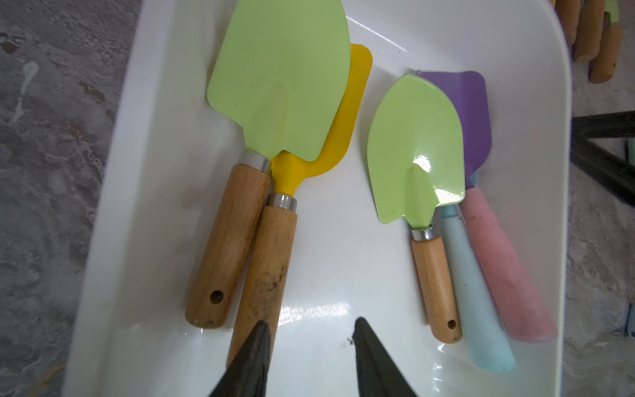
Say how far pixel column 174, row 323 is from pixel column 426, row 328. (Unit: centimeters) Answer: about 19.0 cm
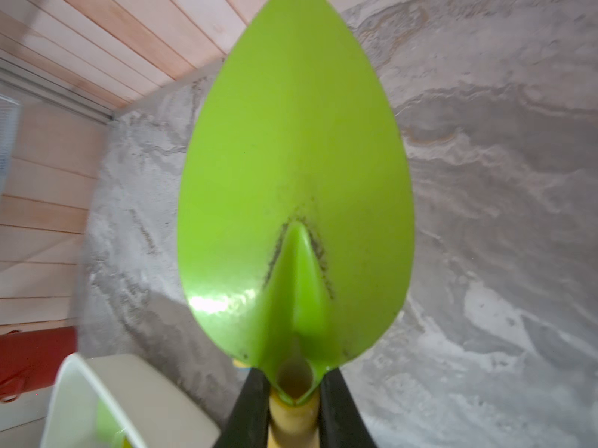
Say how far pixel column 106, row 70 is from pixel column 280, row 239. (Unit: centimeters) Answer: about 55.0 cm
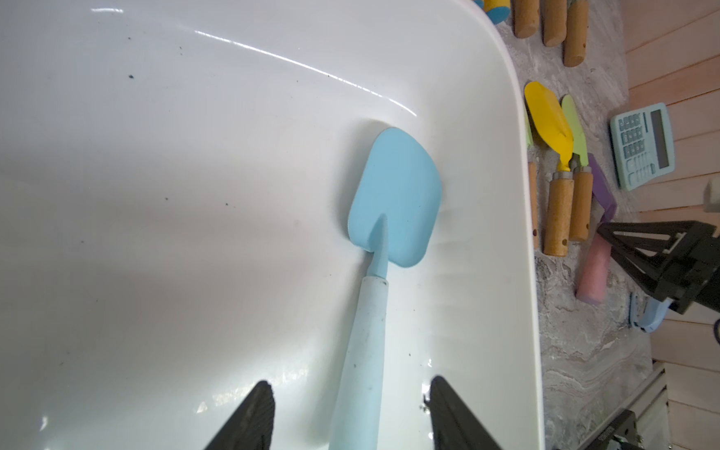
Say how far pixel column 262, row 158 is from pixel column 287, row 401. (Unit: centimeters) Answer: about 12.5 cm
